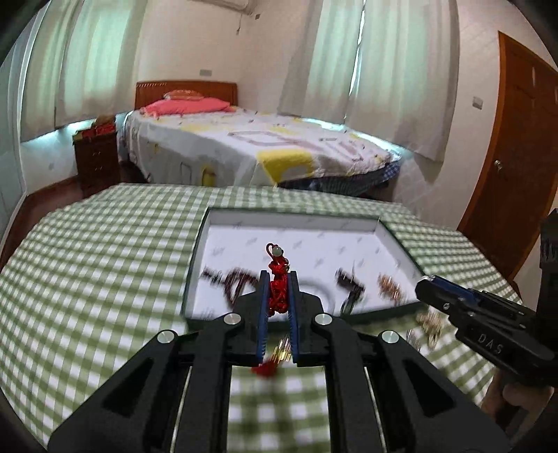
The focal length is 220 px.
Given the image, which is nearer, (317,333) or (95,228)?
(317,333)

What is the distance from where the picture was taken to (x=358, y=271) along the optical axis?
31.4 centimetres

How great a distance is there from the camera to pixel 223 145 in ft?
2.026

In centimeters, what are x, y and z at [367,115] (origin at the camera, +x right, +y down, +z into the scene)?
(73.4, -90.8, 151.3)

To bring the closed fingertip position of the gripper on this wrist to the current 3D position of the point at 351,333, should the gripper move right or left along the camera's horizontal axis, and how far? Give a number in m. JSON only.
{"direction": "right", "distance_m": 0.025}

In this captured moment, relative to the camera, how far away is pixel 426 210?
1499mm

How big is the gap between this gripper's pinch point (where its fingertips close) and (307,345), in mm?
68

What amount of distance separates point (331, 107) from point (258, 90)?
3.713 ft

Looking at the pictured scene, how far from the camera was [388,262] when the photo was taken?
342mm

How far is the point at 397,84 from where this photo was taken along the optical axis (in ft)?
4.006

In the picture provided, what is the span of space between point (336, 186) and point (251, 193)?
0.501 meters

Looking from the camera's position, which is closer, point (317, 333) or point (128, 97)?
point (317, 333)

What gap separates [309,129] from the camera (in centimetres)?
138.8

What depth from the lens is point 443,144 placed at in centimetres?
119.4

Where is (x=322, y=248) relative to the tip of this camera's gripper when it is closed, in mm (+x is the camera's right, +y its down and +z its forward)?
(73, 5, 221)

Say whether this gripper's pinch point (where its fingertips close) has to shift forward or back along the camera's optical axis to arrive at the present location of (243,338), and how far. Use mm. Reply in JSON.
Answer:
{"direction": "back", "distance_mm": 63}

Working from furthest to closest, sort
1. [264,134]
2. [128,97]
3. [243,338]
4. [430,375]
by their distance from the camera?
[128,97], [264,134], [243,338], [430,375]

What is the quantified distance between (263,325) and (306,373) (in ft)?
0.499

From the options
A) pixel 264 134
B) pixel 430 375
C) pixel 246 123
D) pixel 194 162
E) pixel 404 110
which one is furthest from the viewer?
pixel 404 110

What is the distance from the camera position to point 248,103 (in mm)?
2470

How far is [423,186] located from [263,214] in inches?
65.31

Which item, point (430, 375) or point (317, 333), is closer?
point (430, 375)

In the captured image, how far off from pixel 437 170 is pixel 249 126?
1455mm

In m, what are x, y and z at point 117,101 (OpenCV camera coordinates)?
(-1.623, -1.236, 1.419)

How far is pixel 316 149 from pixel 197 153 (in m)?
0.452

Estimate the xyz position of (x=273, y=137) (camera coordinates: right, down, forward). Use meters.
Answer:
(-0.020, -0.366, 0.842)

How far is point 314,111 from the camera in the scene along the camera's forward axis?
1806 millimetres
